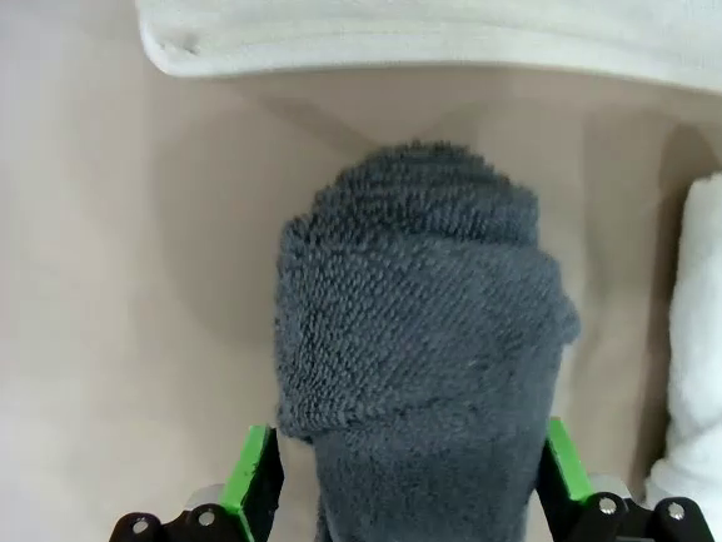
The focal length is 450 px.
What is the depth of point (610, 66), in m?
0.151
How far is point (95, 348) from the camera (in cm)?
14.0
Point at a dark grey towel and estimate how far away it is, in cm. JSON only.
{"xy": [427, 319], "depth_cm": 9.8}
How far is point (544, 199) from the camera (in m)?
0.168
